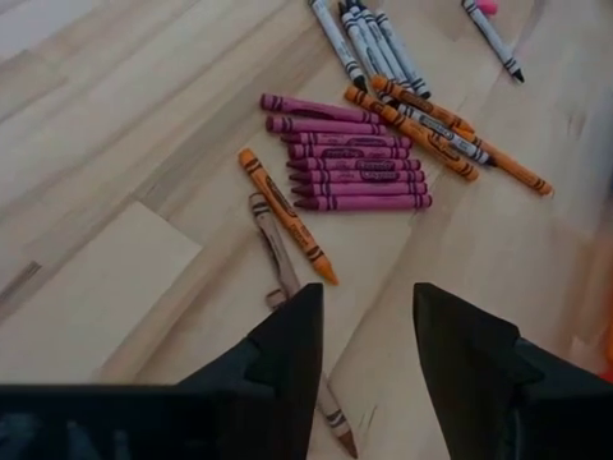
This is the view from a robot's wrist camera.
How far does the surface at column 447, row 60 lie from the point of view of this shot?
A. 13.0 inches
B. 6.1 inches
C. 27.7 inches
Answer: A
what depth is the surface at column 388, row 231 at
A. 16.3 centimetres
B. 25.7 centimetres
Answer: B
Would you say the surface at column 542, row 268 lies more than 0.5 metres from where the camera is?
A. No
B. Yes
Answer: A
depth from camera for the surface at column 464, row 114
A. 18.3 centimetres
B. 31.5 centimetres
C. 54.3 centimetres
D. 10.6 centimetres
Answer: B
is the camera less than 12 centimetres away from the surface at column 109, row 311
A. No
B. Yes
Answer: A
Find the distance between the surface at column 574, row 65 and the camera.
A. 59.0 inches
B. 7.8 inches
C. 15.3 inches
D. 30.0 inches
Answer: C
